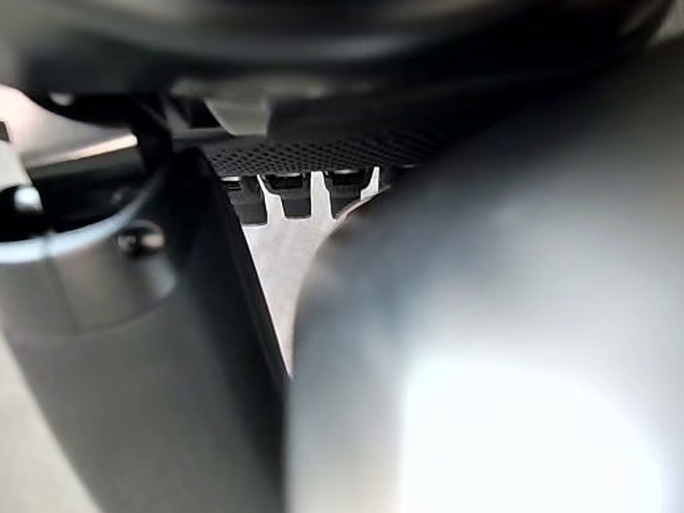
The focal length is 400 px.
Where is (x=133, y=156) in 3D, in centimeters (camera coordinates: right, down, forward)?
(-2.7, -1.3, 5.1)

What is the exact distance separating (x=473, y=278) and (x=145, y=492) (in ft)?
0.192

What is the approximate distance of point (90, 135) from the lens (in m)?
0.050

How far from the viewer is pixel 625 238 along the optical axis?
0.049 metres

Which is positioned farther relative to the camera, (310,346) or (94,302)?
(310,346)

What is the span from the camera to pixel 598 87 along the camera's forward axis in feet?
0.187

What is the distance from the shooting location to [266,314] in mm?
72

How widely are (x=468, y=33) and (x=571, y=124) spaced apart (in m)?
0.019

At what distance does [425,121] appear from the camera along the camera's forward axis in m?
0.064

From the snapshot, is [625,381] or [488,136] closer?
[625,381]

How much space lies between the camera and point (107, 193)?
0.050 m

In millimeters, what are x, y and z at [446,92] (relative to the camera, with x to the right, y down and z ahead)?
(15, -23, 59)

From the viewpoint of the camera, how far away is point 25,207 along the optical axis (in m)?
0.051

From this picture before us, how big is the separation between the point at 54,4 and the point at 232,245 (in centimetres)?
3.4

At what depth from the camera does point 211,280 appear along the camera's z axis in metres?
0.054

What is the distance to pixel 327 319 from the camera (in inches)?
2.70

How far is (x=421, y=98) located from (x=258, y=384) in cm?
5.0

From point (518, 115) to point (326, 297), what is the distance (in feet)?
0.140

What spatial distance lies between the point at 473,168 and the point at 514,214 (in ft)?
0.044

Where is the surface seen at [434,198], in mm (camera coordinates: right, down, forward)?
(15, -10, 69)
